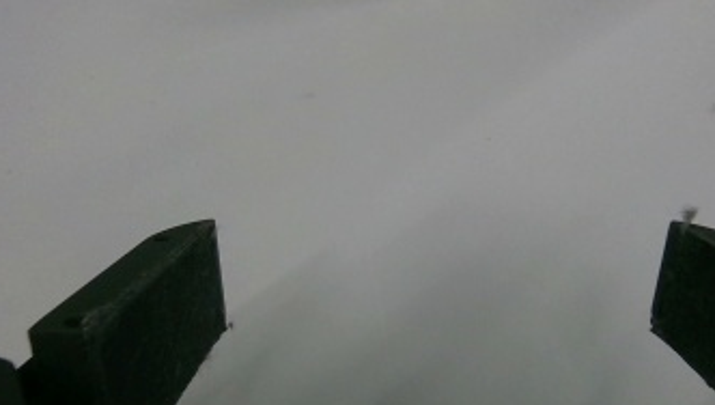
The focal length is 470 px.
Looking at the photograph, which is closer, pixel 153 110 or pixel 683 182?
pixel 683 182

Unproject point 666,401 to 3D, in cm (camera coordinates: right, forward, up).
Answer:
(8.3, 11.8, -5.4)

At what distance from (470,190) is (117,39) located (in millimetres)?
209

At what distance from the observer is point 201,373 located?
141mm

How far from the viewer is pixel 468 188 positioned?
0.17m

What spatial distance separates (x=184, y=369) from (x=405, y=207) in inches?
4.03

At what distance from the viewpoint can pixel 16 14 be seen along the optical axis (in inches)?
11.40

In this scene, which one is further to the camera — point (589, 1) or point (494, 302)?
point (589, 1)

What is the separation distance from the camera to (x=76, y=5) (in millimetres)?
289

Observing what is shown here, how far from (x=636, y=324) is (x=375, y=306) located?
78 millimetres

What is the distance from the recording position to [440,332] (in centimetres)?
13.8

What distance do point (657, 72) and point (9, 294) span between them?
0.879 ft

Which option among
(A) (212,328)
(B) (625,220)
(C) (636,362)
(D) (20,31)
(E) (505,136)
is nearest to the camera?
(A) (212,328)

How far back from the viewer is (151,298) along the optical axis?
73 millimetres

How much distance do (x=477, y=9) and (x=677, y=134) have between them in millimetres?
118

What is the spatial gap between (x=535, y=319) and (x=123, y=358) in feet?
0.37

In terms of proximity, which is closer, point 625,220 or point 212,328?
point 212,328

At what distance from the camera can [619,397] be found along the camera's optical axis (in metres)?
0.12

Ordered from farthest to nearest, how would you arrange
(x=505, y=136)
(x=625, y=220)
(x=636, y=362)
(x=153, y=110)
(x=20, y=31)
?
(x=20, y=31)
(x=153, y=110)
(x=505, y=136)
(x=625, y=220)
(x=636, y=362)

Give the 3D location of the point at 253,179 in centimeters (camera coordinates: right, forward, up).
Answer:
(-4.0, 18.6, 0.9)

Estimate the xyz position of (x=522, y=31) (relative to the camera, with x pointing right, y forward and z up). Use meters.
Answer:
(0.082, 0.226, 0.085)

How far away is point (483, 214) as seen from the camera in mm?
162

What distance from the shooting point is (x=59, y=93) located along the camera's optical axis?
23.6 centimetres
